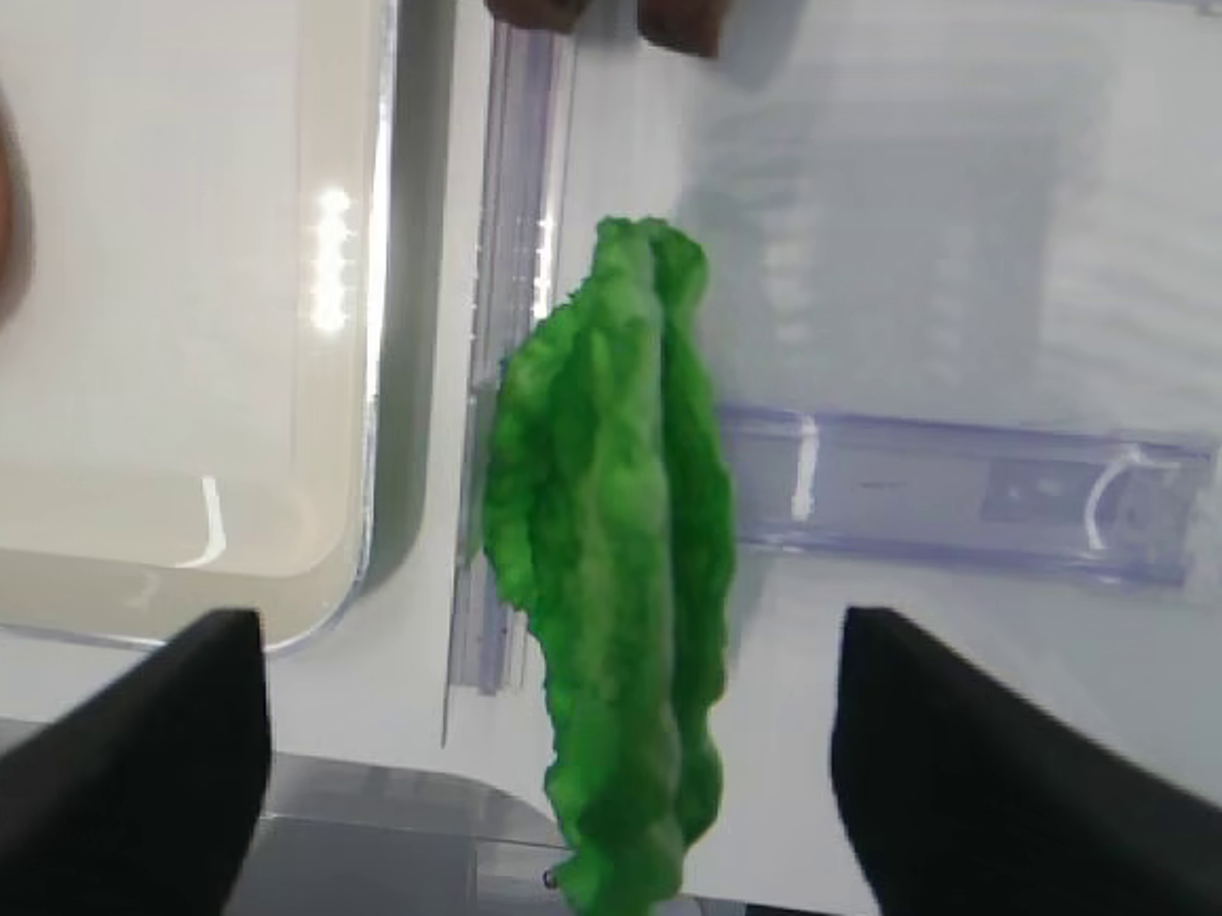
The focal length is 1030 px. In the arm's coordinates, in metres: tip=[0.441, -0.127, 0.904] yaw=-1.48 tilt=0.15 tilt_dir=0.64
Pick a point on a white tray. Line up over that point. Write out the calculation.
White tray: at (140, 452)
Going straight down, the gripper lands at: (587, 440)
Offset right in the picture ≈ -0.107 m
Offset up in the picture ≈ -0.005 m
Picture right, in the arm's axes = (cos(yaw), sin(yaw)) = (cos(-1.48), sin(-1.48)) = (0.091, -0.996)
Picture up, in the arm's axes = (-sin(yaw), cos(yaw)) = (0.996, 0.091)
Move = offset right × picture right + offset up × picture up = -0.107 × (0.091, -0.996) + (-0.005) × (0.996, 0.091) = (-0.015, 0.106) m
Target = tip + move = (0.441, -0.127) + (-0.015, 0.106) = (0.426, -0.021) m
Distance to move = √((-0.015)² + 0.106²) = 0.107 m
Lined up before moving (within 0.02 m)? 0.107 ≥ 0.02, so no
